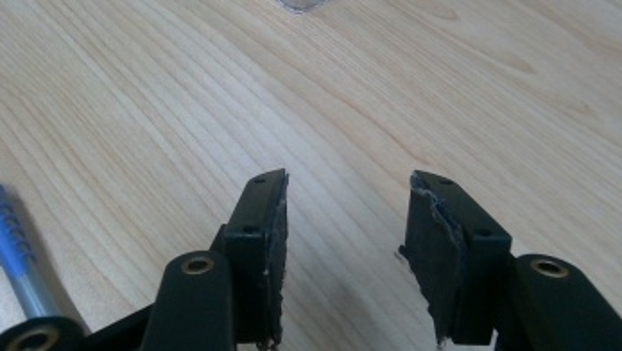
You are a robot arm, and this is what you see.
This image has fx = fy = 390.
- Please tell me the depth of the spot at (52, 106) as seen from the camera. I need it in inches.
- 5.9 in
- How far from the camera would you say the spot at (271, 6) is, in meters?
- 0.200 m
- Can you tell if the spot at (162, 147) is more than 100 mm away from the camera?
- Yes
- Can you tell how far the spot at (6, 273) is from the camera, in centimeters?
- 10.8 cm
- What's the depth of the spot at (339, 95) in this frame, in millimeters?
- 174 mm
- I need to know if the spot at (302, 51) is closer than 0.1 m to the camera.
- No
